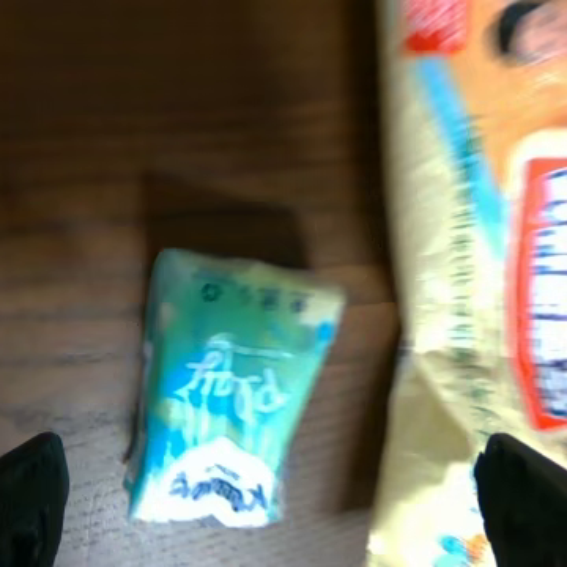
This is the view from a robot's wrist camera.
Q1. in gripper-cam coordinates, is the snack bag at x=553, y=95 an up move or a down move?
A1. Up from the camera's view.

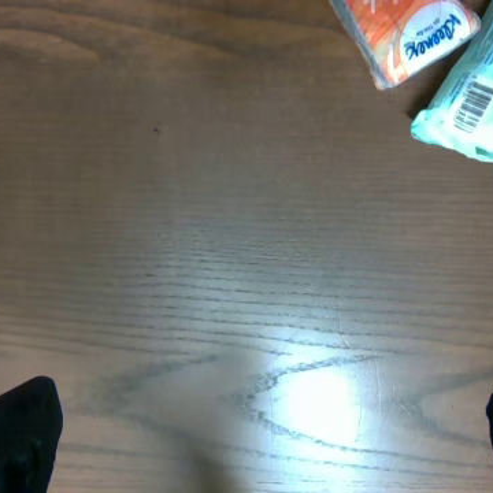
Q2. in gripper-cam coordinates, is the barcode at x=478, y=93 an up move or a down move?
A2. Up from the camera's view.

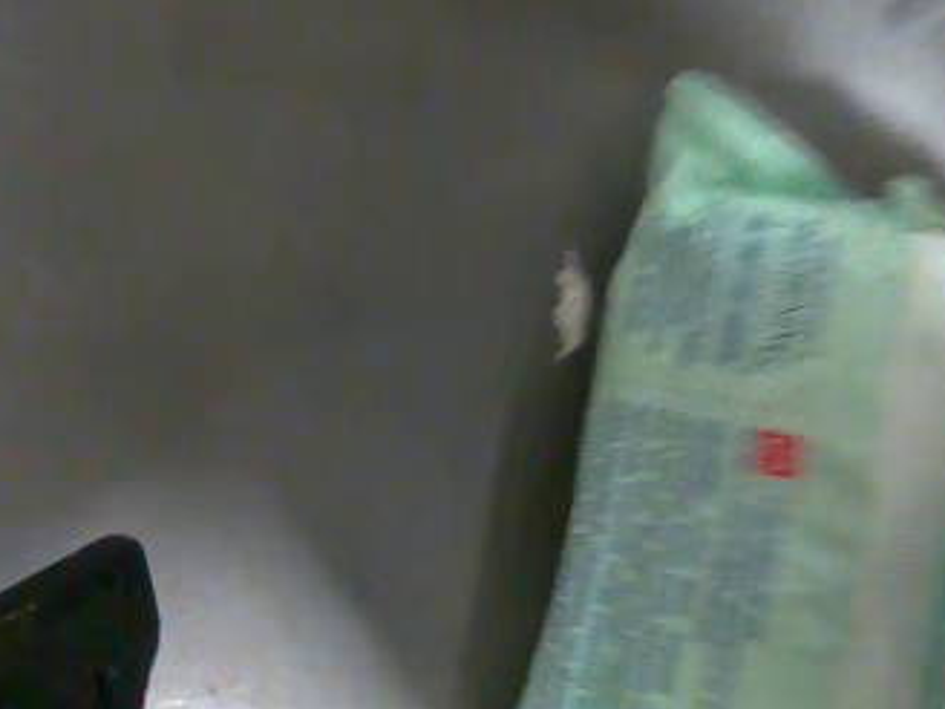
Q3. in gripper-cam coordinates, is the green packet at x=865, y=364 an up move or a down move?
A3. Up from the camera's view.

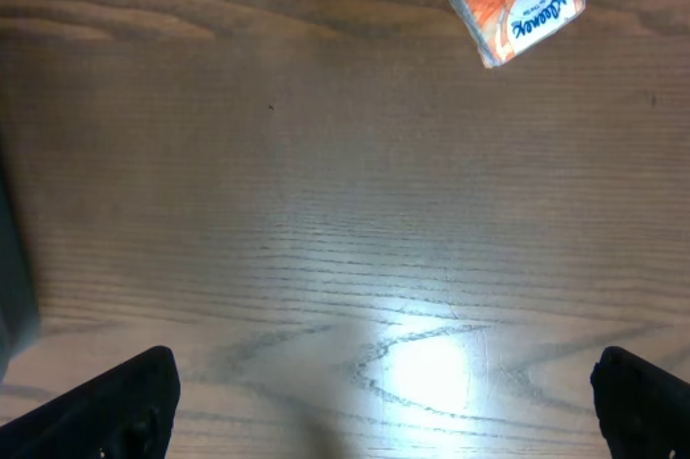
Q4. in gripper-cam coordinates, is the snack bag at x=512, y=12 an up move or a down move?
A4. Up from the camera's view.

